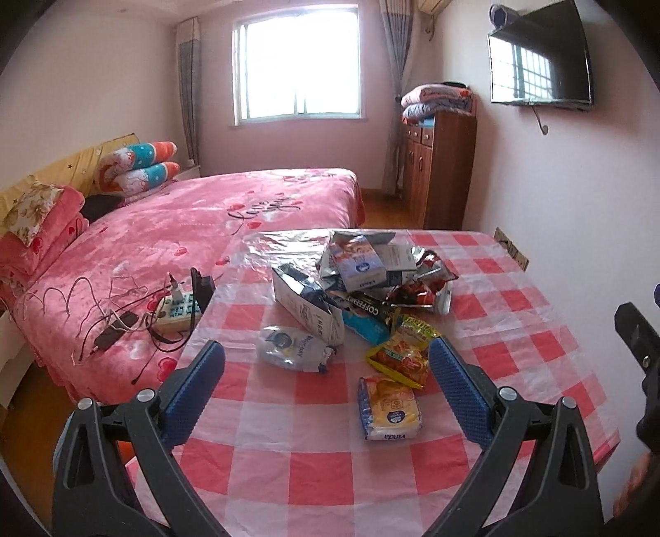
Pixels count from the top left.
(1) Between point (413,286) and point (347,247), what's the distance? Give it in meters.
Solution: Approx. 0.108m.
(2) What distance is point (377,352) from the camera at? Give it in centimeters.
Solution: Approx. 27.1cm.
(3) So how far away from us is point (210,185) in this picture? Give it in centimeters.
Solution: Approx. 151.9cm.
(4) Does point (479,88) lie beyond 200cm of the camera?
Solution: No.
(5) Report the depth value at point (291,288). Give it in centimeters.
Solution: Approx. 32.3cm.
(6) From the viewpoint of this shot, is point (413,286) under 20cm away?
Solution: No.
